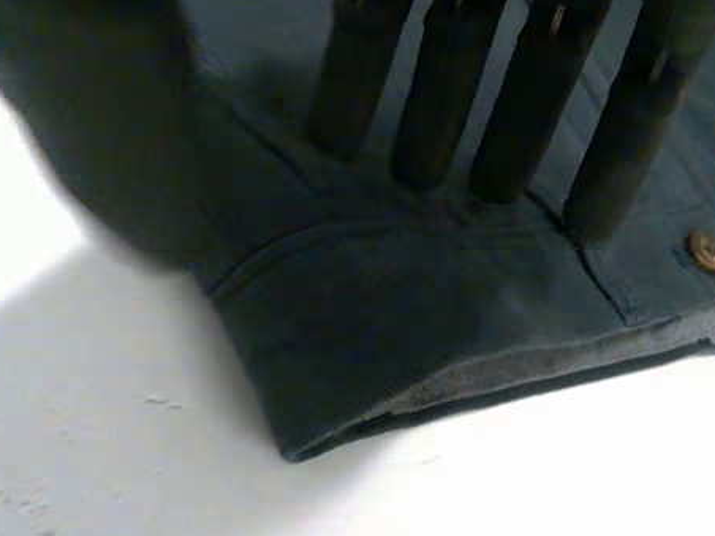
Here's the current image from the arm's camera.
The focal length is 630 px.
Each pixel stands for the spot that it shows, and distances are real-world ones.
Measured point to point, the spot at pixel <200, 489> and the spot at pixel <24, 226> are 9.3 cm apart.
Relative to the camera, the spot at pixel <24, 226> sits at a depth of 18.7 cm.
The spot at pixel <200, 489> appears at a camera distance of 17.2 cm.
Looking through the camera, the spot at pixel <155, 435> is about 17.5 cm away.
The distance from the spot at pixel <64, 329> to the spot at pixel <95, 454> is 3.6 cm.
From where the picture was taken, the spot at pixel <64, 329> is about 17.9 cm away.
